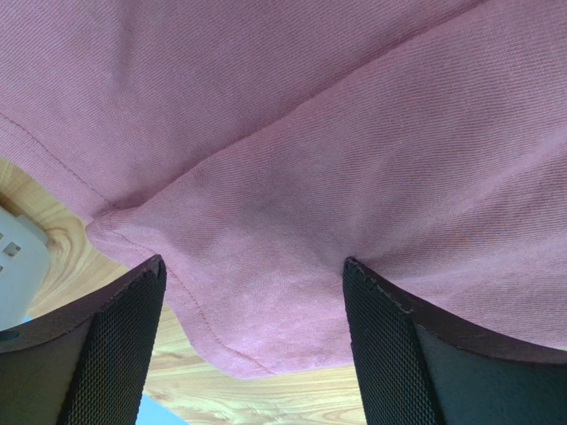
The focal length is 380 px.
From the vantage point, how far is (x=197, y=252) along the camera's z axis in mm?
152

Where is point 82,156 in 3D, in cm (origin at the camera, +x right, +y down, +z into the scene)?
(-8.0, -2.2, 14.6)

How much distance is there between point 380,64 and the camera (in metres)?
0.10

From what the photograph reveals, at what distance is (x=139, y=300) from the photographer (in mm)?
113

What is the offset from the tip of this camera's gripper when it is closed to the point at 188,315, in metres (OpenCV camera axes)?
(-0.035, 0.030, 0.036)

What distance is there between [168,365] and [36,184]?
0.17 metres

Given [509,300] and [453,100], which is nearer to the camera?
[453,100]

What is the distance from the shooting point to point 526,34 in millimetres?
85

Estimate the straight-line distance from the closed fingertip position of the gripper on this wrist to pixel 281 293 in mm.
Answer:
20

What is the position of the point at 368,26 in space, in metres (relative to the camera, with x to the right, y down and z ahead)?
(0.020, -0.044, 0.093)

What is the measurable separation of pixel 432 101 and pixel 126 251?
0.13m

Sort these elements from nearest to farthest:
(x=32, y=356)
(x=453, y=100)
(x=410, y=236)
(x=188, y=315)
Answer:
(x=32, y=356), (x=453, y=100), (x=410, y=236), (x=188, y=315)

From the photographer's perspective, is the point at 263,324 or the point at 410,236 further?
the point at 263,324

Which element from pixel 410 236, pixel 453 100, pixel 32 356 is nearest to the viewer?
pixel 32 356

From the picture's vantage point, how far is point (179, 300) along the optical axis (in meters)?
0.18

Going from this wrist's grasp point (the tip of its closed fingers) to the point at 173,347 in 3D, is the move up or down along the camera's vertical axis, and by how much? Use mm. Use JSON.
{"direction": "down", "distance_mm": 72}

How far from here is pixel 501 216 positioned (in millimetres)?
113

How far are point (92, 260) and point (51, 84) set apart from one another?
11.1 centimetres

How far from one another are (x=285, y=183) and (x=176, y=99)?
4.4 centimetres

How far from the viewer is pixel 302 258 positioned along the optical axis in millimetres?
144

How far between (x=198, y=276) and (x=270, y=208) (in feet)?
0.18

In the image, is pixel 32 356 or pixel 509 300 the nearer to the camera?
pixel 32 356

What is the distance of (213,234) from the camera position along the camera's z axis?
5.61 inches

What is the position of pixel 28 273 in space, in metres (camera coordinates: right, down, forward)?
(-0.120, 0.029, 0.171)

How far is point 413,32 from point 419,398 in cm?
8.2

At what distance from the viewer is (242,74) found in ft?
0.36

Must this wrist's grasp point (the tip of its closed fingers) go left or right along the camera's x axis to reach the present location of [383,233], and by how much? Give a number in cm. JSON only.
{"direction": "right", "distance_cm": 4.4}
